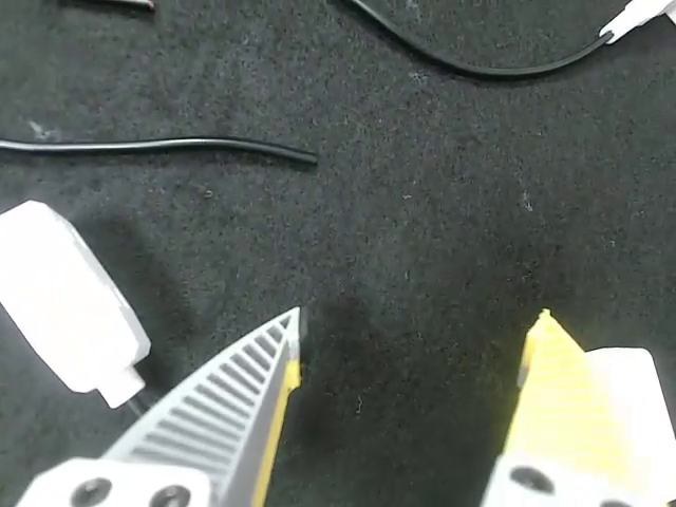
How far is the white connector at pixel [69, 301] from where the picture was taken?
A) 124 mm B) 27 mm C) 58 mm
A)
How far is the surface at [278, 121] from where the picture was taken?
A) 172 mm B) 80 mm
A)
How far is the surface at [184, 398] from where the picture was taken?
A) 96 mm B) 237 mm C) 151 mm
A)
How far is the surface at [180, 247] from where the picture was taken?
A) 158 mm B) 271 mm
A)
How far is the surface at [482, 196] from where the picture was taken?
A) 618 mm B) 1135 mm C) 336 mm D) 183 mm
D)
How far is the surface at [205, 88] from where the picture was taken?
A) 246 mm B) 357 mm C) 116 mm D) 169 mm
D)
